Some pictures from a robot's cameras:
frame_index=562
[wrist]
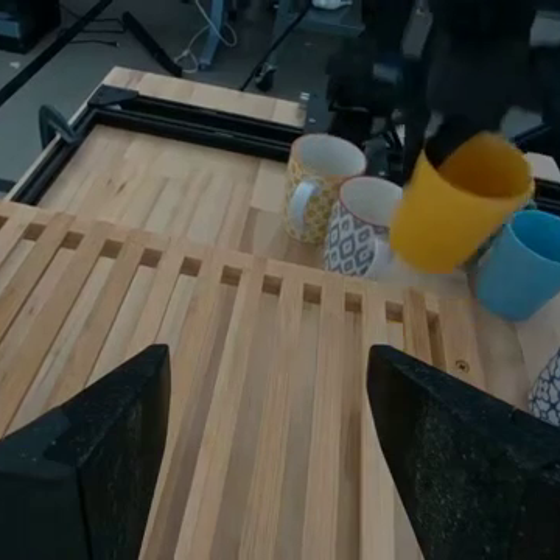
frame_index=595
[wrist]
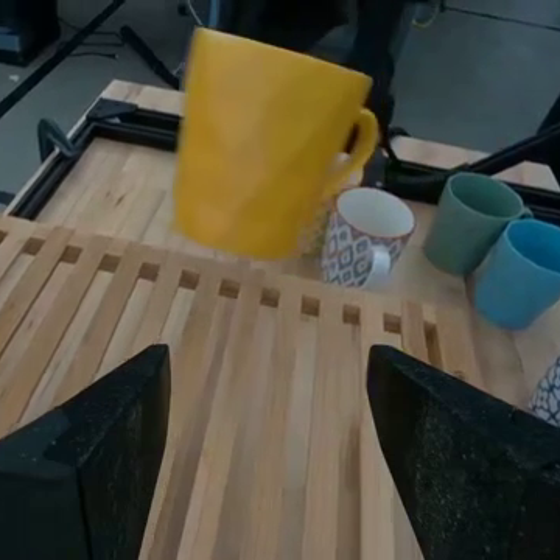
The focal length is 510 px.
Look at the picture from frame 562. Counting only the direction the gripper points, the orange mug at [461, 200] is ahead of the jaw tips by 0.274 m.
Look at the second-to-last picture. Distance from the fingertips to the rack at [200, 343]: 0.181 m.
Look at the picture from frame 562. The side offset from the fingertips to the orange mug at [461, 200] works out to 0.159 m right.
